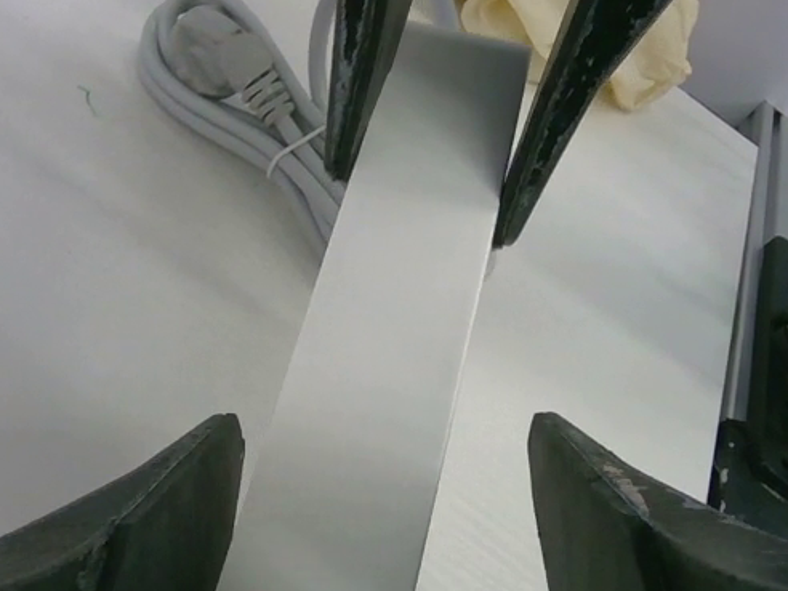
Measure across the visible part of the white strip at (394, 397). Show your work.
Real size ≈ 2.9 cm
Opposite edges: (290, 366), (451, 415)
Size in pixels = sqrt((451 - 290)^2 + (415 - 366)^2) = 168 px
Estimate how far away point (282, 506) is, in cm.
11.1
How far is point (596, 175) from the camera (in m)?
0.408
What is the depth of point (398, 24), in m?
0.129
